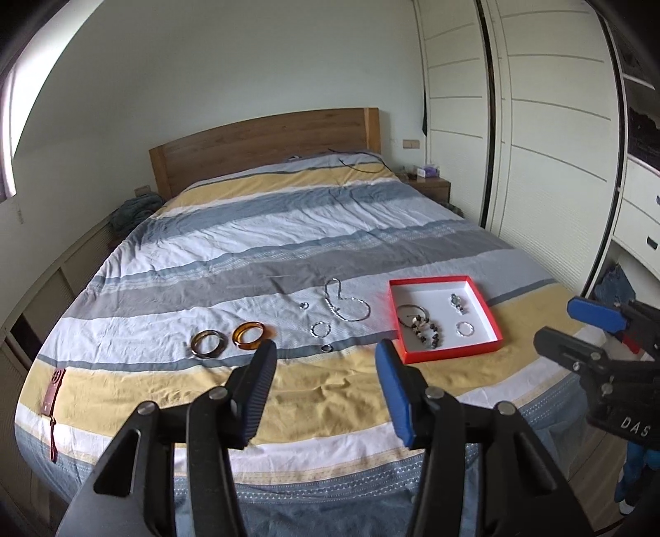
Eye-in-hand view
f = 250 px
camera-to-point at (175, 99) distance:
132cm
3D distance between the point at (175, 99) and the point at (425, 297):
212cm
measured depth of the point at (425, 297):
55cm
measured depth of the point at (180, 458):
27cm
